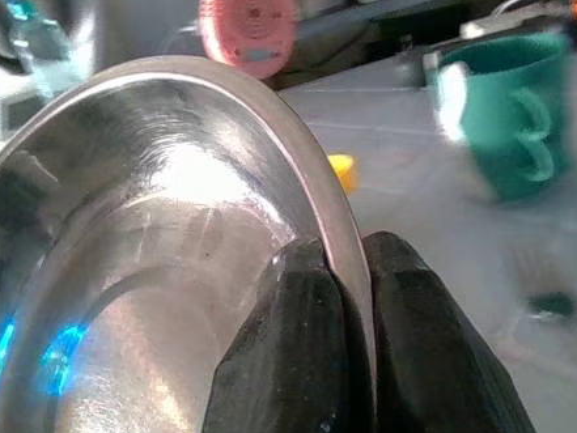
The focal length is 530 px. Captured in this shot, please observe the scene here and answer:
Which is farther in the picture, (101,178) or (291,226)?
(101,178)

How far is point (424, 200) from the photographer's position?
1.263 ft

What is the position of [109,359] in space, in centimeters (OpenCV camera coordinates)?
(-5.4, 4.3, 15.8)

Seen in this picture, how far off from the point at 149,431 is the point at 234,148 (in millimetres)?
77

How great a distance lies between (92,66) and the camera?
0.891 metres

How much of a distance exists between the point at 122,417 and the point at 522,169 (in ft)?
0.875

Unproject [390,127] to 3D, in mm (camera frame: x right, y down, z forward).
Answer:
(102, -89, 532)

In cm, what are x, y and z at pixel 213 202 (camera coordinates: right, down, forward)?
(-2.1, -0.4, 15.0)

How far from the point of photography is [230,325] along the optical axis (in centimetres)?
13.2

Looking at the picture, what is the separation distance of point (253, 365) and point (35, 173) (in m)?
0.128

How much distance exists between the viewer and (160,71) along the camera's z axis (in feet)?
0.420

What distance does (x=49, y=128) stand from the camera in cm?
15.3

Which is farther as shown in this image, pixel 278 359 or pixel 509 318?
pixel 509 318

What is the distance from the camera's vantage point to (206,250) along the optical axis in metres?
0.148

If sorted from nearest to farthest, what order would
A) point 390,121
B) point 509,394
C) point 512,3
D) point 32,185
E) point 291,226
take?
point 509,394, point 291,226, point 32,185, point 390,121, point 512,3

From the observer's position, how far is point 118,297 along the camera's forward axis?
0.165 metres

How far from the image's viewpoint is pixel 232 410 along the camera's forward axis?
2.38 inches

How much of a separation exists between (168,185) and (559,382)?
0.178m

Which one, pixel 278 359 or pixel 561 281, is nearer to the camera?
pixel 278 359

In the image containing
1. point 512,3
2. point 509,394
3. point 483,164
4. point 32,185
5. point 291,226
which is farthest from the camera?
point 512,3

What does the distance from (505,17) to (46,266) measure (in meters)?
0.688

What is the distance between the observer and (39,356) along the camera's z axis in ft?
0.565

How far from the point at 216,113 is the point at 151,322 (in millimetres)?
65
